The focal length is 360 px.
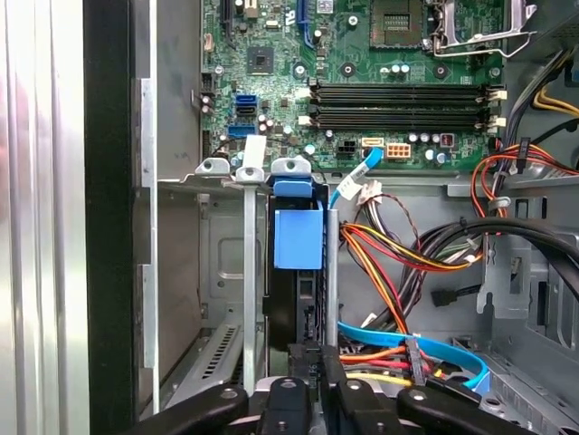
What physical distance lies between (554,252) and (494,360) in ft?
0.376

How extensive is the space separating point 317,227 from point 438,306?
20.5 centimetres

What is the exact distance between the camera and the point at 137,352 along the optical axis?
147 millimetres

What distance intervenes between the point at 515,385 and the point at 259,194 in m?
0.222

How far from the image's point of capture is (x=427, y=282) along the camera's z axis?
0.311 meters

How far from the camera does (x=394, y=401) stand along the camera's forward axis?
0.106 metres

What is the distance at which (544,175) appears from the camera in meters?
0.249

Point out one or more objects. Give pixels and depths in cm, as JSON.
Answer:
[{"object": "disk", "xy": [298, 237], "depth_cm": 15.6}]

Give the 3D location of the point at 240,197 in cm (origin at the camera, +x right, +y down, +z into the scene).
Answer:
(-4.2, -2.1, 30.6)

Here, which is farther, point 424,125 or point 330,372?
point 424,125

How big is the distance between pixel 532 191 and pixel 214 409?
25.4cm

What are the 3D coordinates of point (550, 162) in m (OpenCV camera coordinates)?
(0.182, -0.042, 0.247)

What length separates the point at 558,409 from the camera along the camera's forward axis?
21.3 centimetres

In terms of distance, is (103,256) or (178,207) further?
(178,207)

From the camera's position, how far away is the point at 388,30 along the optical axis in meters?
0.285

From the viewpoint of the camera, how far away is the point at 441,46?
0.924 ft

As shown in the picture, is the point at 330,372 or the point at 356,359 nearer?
the point at 330,372

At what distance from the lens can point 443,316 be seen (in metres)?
0.312
